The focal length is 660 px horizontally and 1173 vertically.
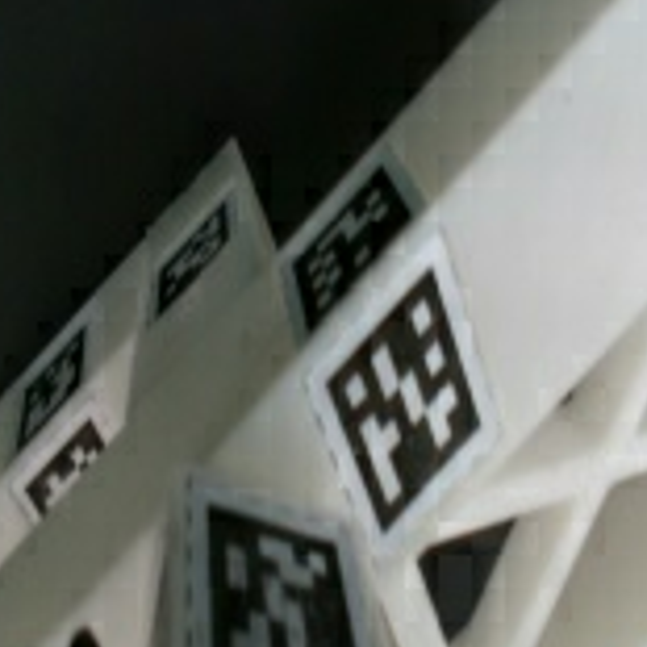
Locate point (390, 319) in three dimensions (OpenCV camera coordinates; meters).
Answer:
(0.010, 0.000, 0.096)

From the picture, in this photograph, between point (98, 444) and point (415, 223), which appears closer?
point (415, 223)

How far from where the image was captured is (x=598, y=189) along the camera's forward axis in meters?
0.098

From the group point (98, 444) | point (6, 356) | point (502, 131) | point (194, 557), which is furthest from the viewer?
point (6, 356)

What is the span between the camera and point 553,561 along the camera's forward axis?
0.402 ft

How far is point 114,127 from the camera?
181 mm

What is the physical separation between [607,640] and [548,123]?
6.3 cm

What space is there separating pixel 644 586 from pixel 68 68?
15.3cm

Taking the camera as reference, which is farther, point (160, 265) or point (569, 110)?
point (160, 265)

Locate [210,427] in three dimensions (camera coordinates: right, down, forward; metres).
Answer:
(-0.017, 0.009, 0.100)

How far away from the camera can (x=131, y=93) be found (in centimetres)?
18.0

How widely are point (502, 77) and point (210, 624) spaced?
66 mm

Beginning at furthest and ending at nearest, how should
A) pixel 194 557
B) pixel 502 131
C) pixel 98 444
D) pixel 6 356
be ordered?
1. pixel 6 356
2. pixel 98 444
3. pixel 502 131
4. pixel 194 557

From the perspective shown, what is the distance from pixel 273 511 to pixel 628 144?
0.061 meters

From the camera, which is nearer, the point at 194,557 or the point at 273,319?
the point at 194,557

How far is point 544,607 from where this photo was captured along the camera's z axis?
0.406 feet

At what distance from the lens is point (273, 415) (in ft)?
0.315

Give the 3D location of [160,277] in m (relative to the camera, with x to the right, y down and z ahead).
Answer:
(-0.039, -0.006, 0.159)

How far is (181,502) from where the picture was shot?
73 mm

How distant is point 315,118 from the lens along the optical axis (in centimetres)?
19.0

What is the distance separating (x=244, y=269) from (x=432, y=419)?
47 mm

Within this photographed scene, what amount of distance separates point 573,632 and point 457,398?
0.048 meters

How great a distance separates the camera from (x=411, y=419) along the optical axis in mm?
100
